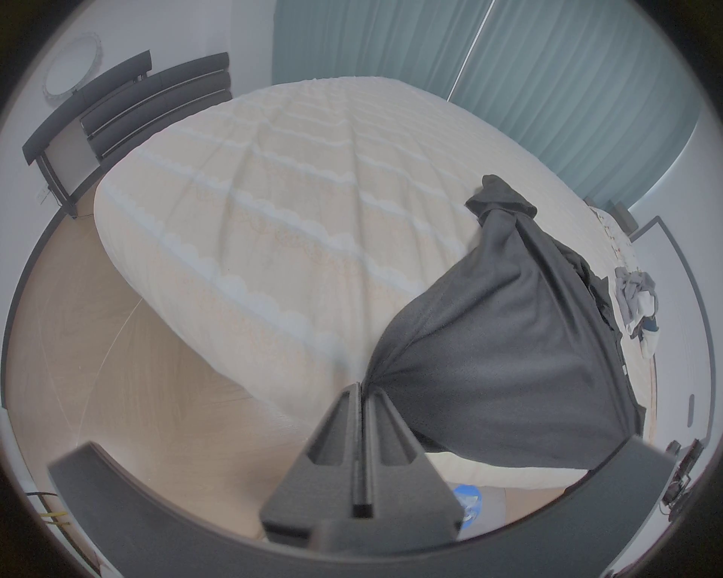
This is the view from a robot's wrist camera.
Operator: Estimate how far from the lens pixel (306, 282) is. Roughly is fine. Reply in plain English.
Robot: The estimated depth of pixel (306, 282) from the camera is 14 centimetres.
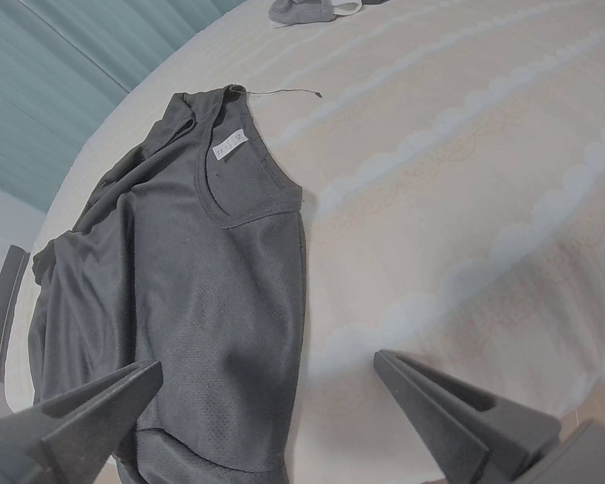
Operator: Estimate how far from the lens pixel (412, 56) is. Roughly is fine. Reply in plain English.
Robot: The estimated depth of pixel (412, 56) from the camera is 15 centimetres.
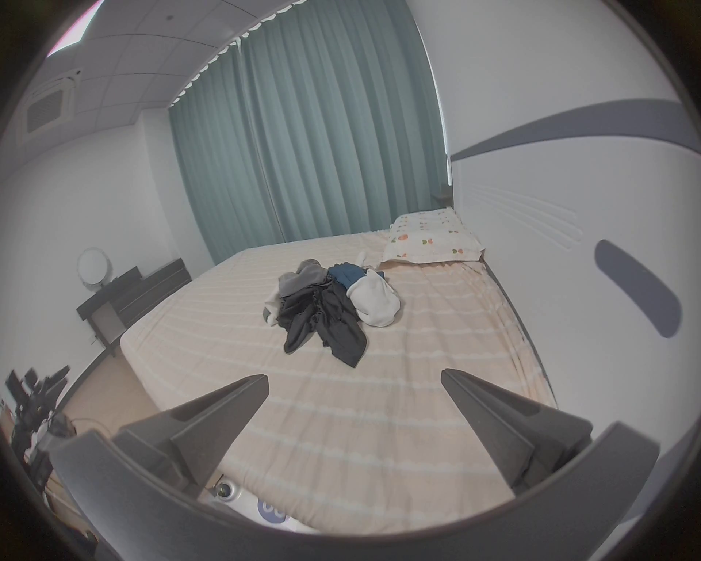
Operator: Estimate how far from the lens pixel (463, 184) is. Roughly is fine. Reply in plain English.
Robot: The estimated depth of pixel (463, 184) from the camera is 79 centimetres.
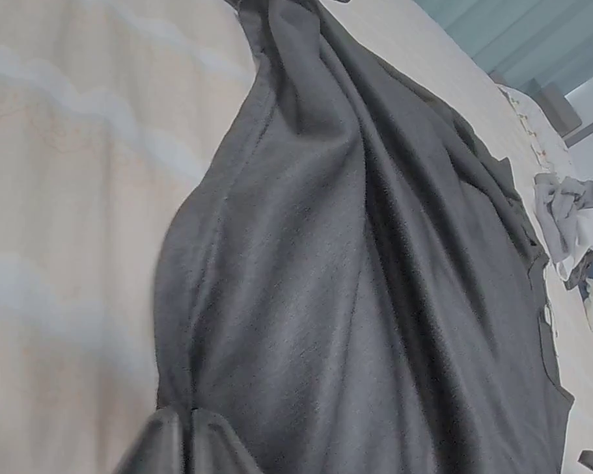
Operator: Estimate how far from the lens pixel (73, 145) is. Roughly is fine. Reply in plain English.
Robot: The estimated depth of pixel (73, 145) from the camera is 9 centimetres.
